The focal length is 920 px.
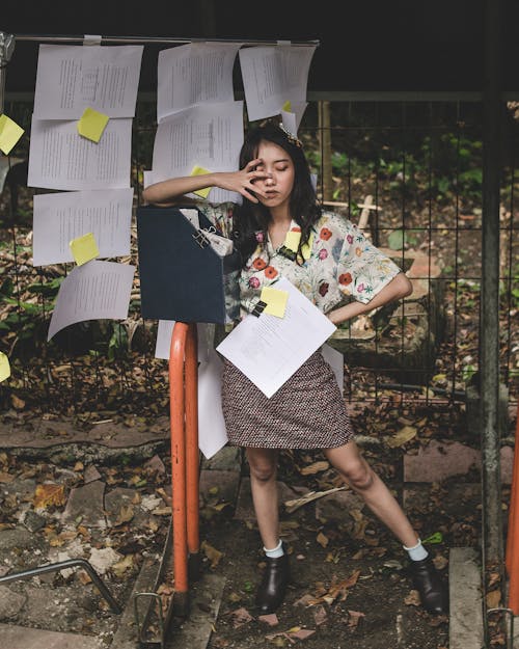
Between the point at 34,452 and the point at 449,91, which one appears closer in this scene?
the point at 449,91

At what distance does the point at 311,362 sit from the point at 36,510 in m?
1.76

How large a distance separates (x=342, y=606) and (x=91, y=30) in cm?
258

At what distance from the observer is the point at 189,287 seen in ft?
10.7

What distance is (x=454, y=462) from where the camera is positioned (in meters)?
4.57

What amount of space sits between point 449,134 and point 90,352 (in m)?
5.68

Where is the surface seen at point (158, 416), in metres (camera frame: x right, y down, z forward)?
(-0.57, 0.52, 5.12)

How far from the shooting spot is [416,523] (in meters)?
4.23

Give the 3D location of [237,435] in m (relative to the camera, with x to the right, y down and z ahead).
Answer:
(-0.09, 0.42, 3.50)

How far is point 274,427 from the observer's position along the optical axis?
136 inches

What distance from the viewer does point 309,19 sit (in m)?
3.69

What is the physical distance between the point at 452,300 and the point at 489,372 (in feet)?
11.1

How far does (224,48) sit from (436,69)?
89cm

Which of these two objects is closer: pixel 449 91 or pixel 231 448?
pixel 449 91

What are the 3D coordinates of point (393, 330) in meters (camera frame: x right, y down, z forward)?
(0.87, 0.04, 5.92)

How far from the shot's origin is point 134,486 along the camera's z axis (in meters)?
4.61

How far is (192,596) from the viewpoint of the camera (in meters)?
3.81

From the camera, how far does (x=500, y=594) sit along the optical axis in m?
3.56

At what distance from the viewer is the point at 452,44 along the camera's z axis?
3701 millimetres

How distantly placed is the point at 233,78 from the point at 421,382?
96.4 inches
